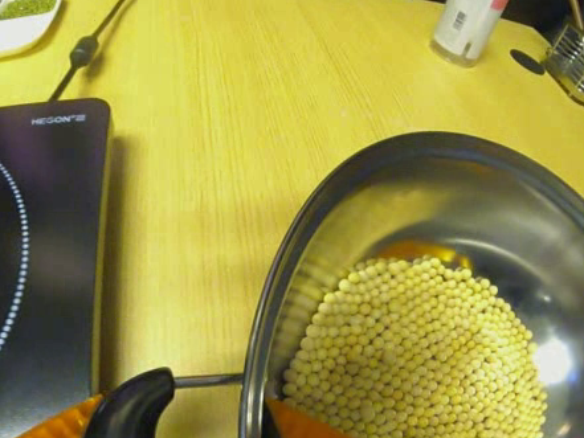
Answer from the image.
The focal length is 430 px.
The distance between the camera and the spot at column 340, row 205 comes out to 6.3 in.
The segment joining the spot at column 354, row 15 and the spot at column 465, row 238 has a length of 14.0 in.
Between the spot at column 465, row 238 and the spot at column 194, row 375, the one closer to the camera is the spot at column 194, row 375.
Looking through the camera, the spot at column 354, row 15 is about 17.5 in away.
In camera coordinates, the spot at column 12, row 43 has a depth of 12.1 in.
The range from the camera to the spot at column 482, row 347 is 8.1 in.
Looking through the camera, the spot at column 407, row 62 is about 15.8 in away.
